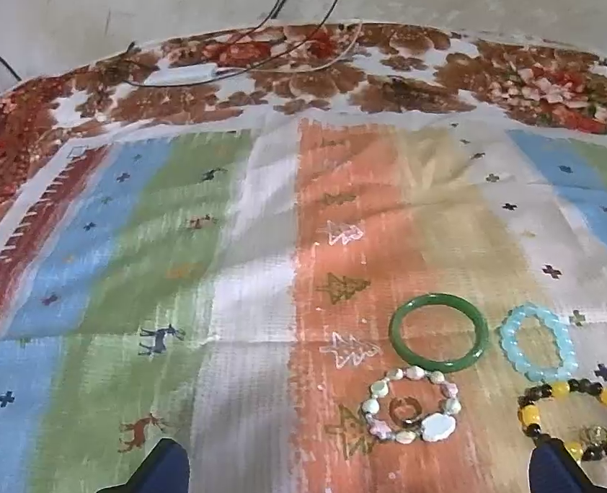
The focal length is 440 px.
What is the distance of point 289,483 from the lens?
0.739 ft

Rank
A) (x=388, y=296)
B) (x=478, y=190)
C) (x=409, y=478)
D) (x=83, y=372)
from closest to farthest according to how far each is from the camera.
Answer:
(x=409, y=478)
(x=83, y=372)
(x=388, y=296)
(x=478, y=190)

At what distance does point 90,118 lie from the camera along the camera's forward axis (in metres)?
0.74

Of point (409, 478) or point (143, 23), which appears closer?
point (409, 478)

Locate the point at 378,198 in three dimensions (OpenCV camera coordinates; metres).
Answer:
(0.079, -0.052, 0.470)

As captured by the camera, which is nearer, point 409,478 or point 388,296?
point 409,478

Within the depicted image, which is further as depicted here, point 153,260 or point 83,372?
point 153,260

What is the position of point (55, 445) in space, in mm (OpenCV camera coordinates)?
(-177, 126, 249)

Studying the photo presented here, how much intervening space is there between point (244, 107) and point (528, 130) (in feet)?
1.51

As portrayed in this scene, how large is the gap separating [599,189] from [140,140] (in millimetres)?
661

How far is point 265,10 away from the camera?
0.90 metres

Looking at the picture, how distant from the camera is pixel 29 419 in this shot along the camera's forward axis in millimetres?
265

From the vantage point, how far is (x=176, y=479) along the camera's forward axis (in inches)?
3.91

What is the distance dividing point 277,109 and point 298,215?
1.031 ft

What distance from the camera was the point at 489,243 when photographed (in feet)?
1.30

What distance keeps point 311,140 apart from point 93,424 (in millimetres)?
440

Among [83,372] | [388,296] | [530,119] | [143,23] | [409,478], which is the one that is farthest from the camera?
[143,23]

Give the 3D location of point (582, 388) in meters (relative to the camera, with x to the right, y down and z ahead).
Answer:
(0.199, 0.096, 0.258)

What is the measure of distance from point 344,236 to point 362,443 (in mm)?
212

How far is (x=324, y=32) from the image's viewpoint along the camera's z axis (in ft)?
2.91

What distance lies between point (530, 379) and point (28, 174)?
2.333 ft

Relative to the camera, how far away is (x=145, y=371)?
29.7 centimetres

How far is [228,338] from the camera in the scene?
1.056 feet
